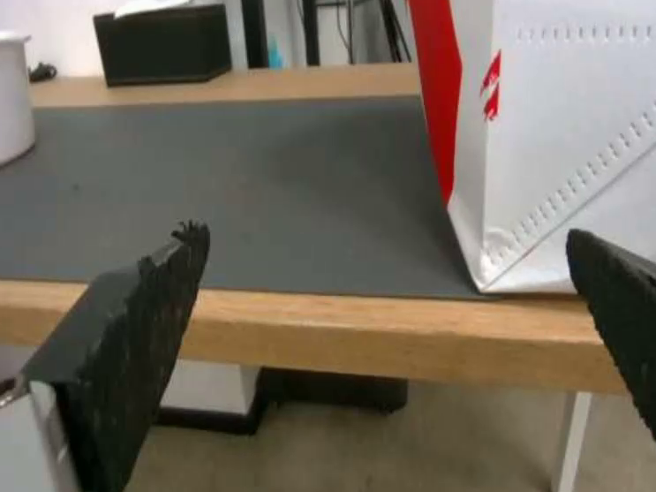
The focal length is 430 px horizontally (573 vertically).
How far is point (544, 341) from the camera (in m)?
0.23
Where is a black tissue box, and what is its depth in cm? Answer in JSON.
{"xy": [177, 43], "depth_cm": 75.0}
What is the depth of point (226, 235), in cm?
31.5
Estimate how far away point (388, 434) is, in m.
1.17
